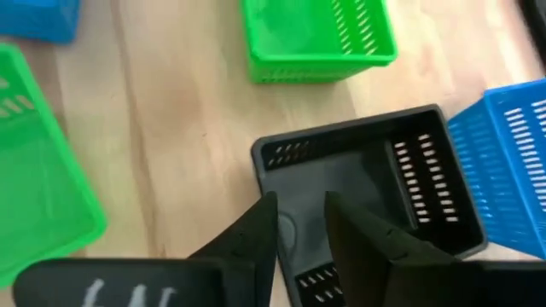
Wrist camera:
In this image, the farther of the black basket located at column 380, row 159 and the green basket located at column 317, row 39 from the gripper's fingertips is the green basket.
The green basket located at column 317, row 39, compared to the blue basket located at column 497, row 130, appears on the left side in the image.
In this shot, the vertical image direction of the green basket located at column 317, row 39 with respect to the blue basket located at column 497, row 130 is up.
